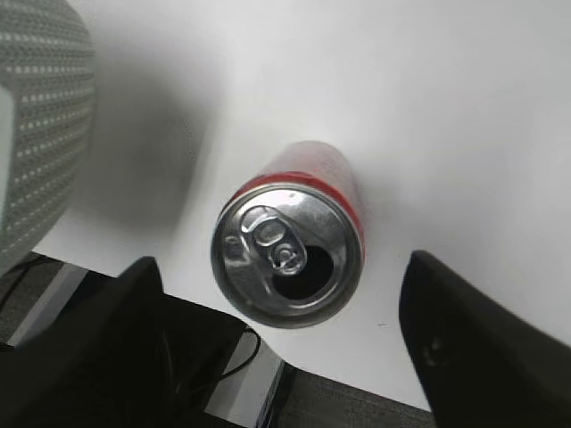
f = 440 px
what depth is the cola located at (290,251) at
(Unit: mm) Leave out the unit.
151

